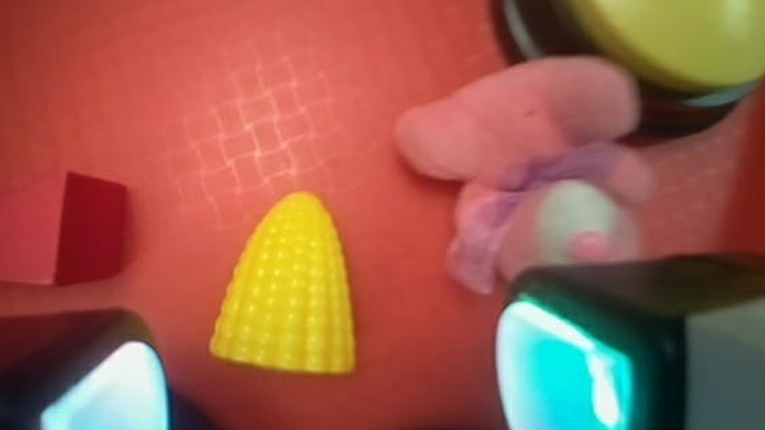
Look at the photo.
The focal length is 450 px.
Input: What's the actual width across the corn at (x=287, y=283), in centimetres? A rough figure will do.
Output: In reality, the corn at (x=287, y=283) is 3 centimetres wide.
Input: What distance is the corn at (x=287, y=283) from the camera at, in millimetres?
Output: The distance between the lens and the corn at (x=287, y=283) is 104 millimetres.
